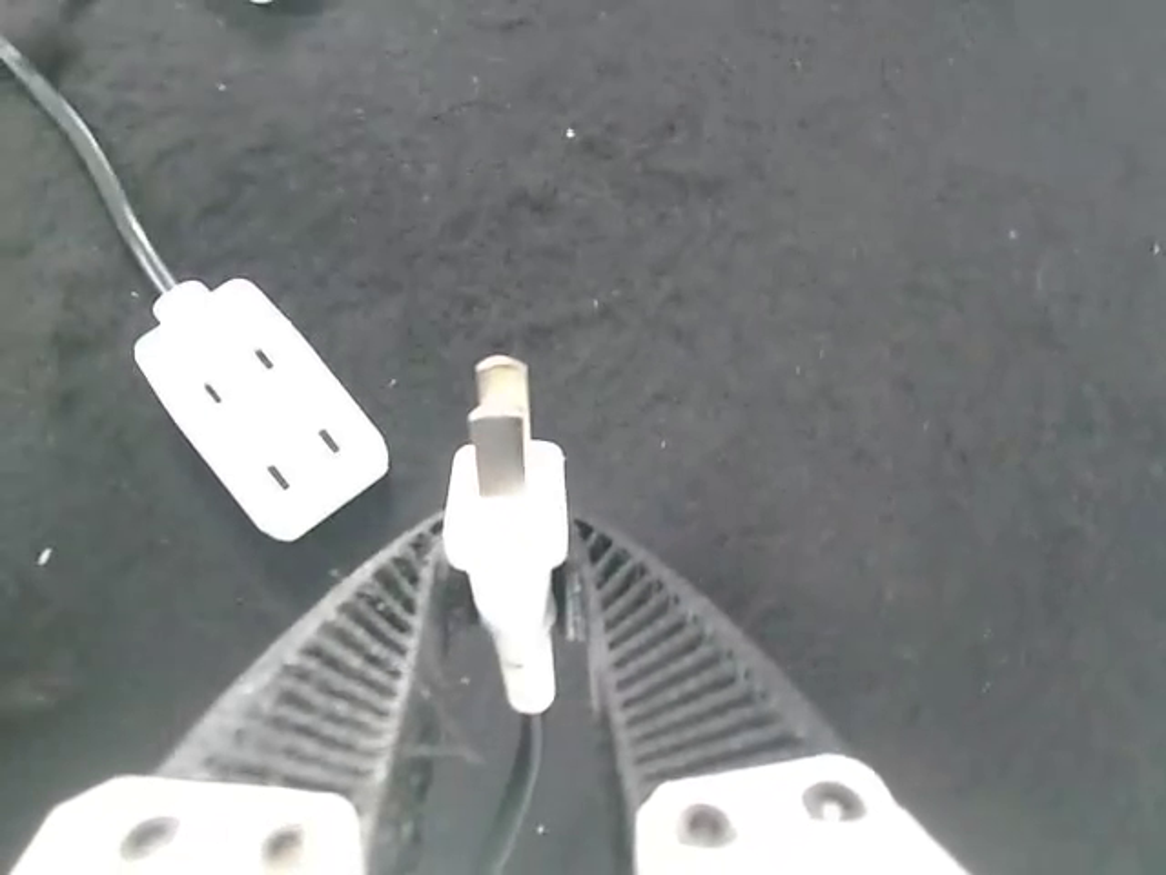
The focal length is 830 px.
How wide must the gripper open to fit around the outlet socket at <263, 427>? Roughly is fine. 3 centimetres
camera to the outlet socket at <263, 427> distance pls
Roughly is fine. 17 centimetres
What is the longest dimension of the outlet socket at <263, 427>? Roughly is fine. 6 centimetres
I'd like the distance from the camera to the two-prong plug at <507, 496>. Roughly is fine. 11 centimetres
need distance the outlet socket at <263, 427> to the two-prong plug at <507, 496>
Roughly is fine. 8 centimetres
